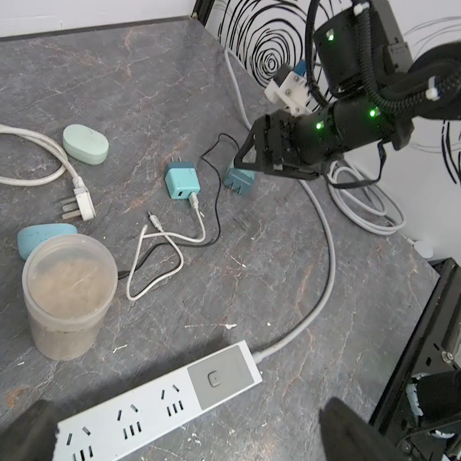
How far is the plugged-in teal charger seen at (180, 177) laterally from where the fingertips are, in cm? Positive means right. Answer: -0.8
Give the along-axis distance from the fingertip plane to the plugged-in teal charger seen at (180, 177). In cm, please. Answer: 36.3
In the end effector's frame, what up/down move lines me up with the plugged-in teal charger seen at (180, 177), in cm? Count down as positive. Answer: 5.6
